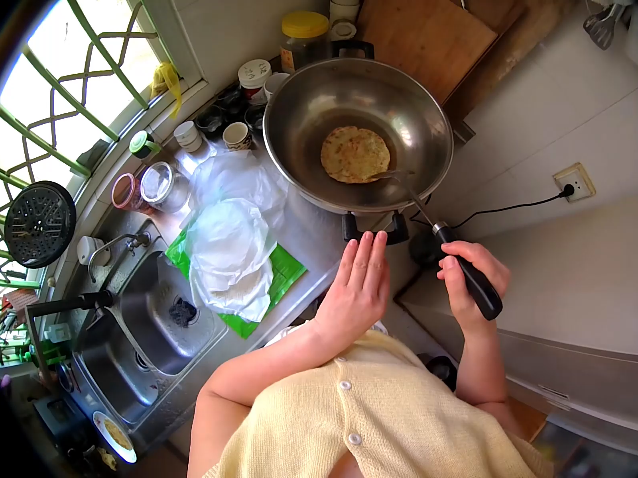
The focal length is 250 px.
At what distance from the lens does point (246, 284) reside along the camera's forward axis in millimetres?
535

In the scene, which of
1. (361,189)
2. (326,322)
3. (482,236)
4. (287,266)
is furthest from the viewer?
(482,236)

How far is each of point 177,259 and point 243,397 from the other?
393 millimetres

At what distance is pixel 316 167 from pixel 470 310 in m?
0.412

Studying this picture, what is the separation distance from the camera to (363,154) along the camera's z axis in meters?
0.511

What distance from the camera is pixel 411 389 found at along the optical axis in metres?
0.214

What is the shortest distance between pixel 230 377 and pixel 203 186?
0.454m

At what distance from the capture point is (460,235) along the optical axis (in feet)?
3.415

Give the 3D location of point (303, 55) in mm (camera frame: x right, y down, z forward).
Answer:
(-57, -494, 527)

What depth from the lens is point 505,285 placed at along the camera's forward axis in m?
0.198

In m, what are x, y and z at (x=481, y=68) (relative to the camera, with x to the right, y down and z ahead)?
(0.342, -0.382, 0.351)

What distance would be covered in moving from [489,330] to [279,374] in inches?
10.59

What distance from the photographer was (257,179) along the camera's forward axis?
1.901 ft

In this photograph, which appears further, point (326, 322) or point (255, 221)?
point (255, 221)

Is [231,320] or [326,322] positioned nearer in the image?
[326,322]

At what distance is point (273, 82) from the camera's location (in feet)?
1.754

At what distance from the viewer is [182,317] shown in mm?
692

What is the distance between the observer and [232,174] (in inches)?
22.80

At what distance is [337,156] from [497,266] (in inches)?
15.67

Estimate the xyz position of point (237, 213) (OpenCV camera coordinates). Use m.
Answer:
(-0.182, -0.056, 0.526)

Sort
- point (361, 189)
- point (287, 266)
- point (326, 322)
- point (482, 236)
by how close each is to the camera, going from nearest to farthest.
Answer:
point (326, 322) < point (361, 189) < point (287, 266) < point (482, 236)

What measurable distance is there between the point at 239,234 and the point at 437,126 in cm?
46.7
